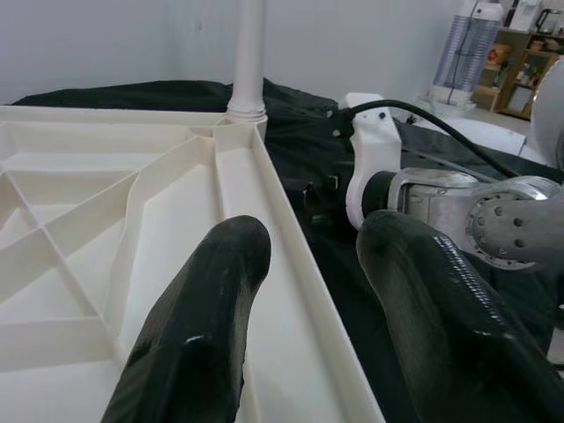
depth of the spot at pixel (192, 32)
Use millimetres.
618 mm.

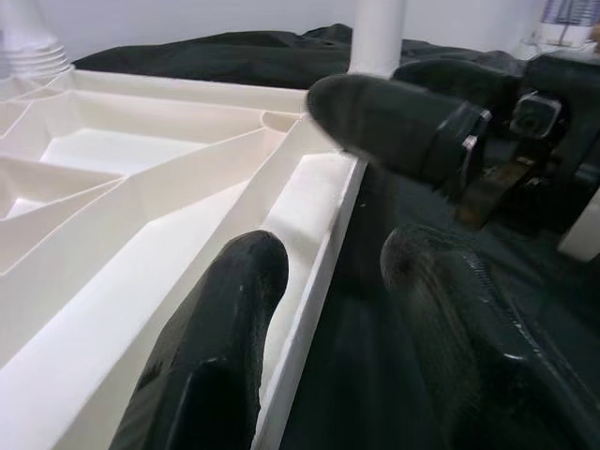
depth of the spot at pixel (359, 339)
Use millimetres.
183 mm.

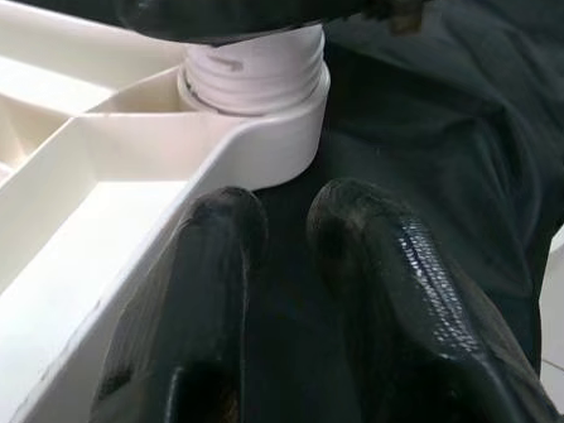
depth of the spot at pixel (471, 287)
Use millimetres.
69 mm.

